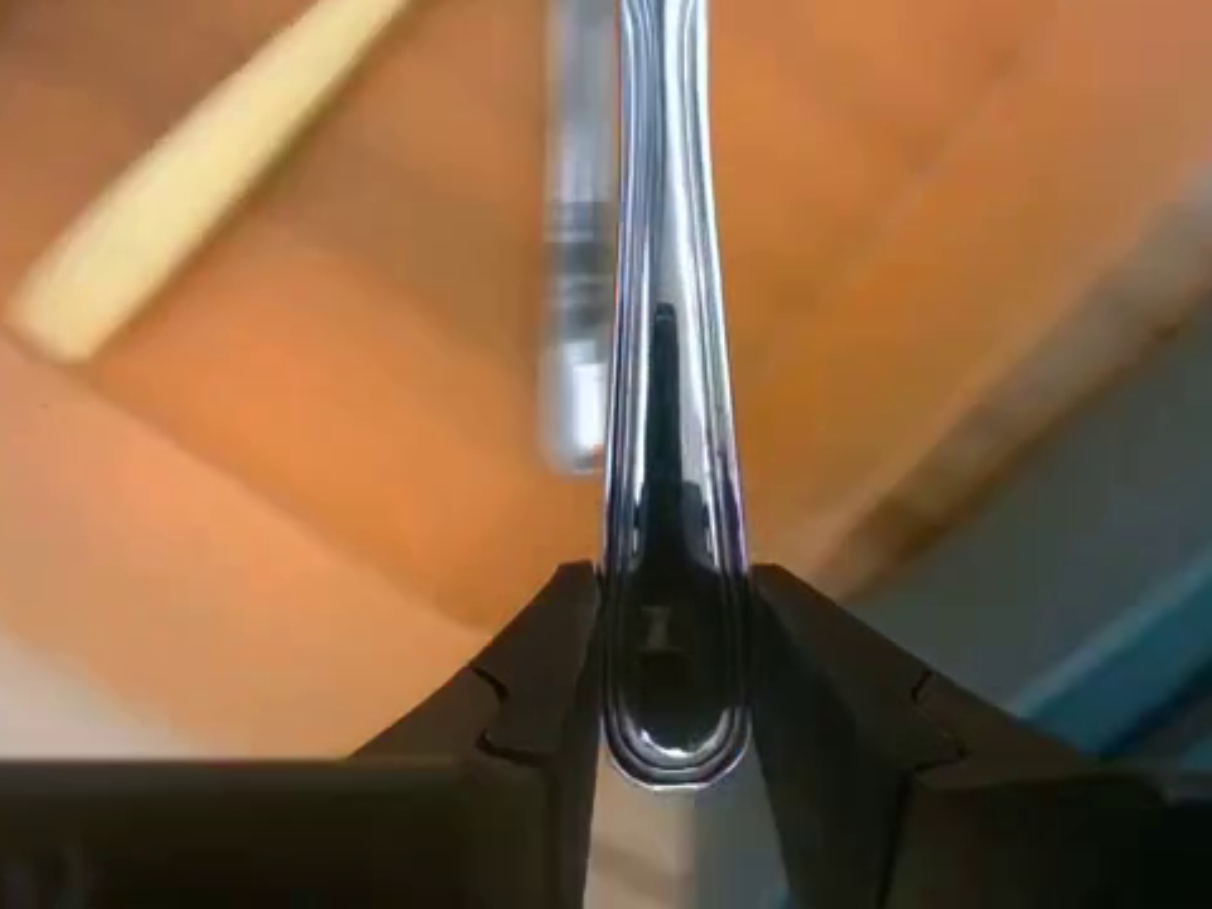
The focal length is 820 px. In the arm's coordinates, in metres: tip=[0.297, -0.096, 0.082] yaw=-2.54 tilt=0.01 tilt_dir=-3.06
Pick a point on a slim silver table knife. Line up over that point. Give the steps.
Slim silver table knife: pixel (660, 380)
Where the gripper would land: (685, 597)
Gap right in the picture ≈ -0.004 m
Gap up in the picture ≈ 0.028 m
Picture right, in the arm's axes = (cos(yaw), sin(yaw)) = (cos(-2.54), sin(-2.54)) = (-0.824, -0.566)
Picture up, in the arm's axes = (-sin(yaw), cos(yaw)) = (0.566, -0.824)
Move = gap right × picture right + gap up × picture up = -0.004 × (-0.824, -0.566) + 0.028 × (0.566, -0.824) = (0.019, -0.021) m
New position = tip + move = (0.297, -0.096) + (0.019, -0.021) = (0.316, -0.117) m
Length of the move = √(0.019² + (-0.021)²) = 0.028 m
Lined up before moving (within 0.02 m)? 0.028 ≥ 0.02, so no
